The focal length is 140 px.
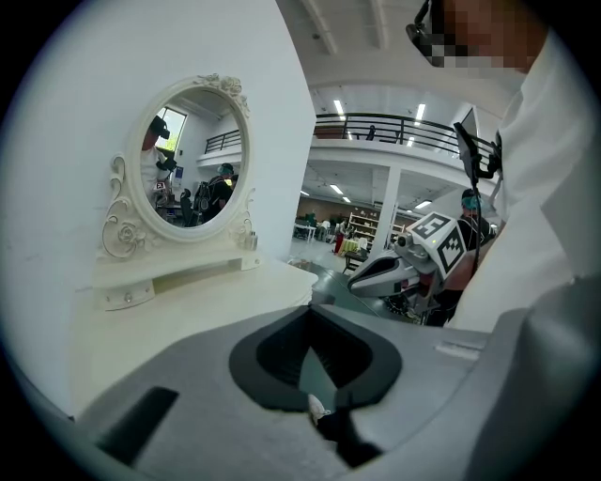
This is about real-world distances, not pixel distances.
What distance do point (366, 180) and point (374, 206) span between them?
5.606 ft

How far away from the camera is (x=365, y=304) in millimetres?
2135

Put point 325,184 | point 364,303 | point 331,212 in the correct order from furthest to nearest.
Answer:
point 331,212 → point 325,184 → point 364,303

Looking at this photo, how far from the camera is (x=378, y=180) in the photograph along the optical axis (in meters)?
3.650

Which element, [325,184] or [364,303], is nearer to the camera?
[364,303]

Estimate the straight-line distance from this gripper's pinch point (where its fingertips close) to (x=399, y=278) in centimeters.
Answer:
15.2

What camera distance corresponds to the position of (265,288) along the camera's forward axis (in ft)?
1.945

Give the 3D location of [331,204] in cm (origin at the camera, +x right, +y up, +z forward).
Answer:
(117.4, 152.3, 576.1)

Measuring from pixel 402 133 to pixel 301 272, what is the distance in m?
3.764

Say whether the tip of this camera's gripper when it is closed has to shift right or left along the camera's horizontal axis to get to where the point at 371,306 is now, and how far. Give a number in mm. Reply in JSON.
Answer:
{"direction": "right", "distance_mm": 1104}

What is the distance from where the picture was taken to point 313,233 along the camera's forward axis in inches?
236.45

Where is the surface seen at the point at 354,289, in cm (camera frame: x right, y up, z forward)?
(8.0, -7.7, 21.0)

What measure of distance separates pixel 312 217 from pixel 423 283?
5700 mm

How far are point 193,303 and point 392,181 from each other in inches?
130.30

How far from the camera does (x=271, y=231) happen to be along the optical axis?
1.072 m

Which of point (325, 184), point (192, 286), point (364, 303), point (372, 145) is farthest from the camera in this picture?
point (325, 184)

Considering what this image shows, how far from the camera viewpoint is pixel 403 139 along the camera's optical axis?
7.913 feet

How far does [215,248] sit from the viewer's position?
24.56 inches

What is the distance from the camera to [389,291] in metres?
0.190

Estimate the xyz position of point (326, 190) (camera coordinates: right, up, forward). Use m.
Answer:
(0.852, 1.916, 5.171)

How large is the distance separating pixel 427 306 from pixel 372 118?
4.184 m

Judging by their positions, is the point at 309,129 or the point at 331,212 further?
the point at 331,212

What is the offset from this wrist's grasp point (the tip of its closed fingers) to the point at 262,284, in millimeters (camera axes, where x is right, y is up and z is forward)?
(-197, -146, 512)

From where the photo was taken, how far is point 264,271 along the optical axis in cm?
75.6

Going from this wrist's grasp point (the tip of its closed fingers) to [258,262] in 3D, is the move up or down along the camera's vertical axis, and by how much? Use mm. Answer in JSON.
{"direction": "down", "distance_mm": 68}

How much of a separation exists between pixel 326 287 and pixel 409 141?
373.8 cm

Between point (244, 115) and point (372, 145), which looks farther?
point (372, 145)
